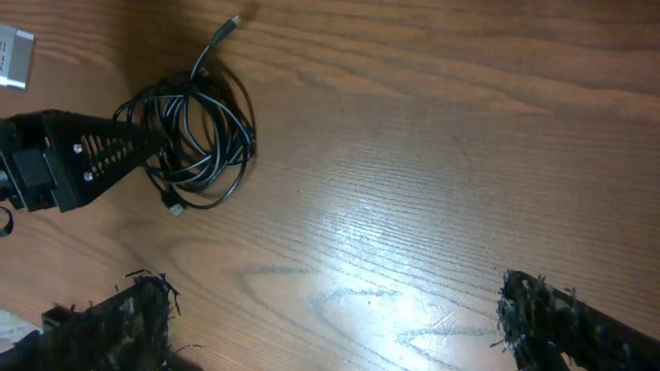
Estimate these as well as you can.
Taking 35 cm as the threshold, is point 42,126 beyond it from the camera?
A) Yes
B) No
B

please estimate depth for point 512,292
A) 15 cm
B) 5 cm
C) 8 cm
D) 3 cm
C

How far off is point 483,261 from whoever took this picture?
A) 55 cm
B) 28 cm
B

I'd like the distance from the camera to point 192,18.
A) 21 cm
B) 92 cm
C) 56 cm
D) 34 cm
D

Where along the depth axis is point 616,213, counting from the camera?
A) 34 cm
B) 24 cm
B

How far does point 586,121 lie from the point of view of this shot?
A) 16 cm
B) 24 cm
B

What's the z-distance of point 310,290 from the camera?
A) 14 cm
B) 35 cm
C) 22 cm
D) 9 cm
B

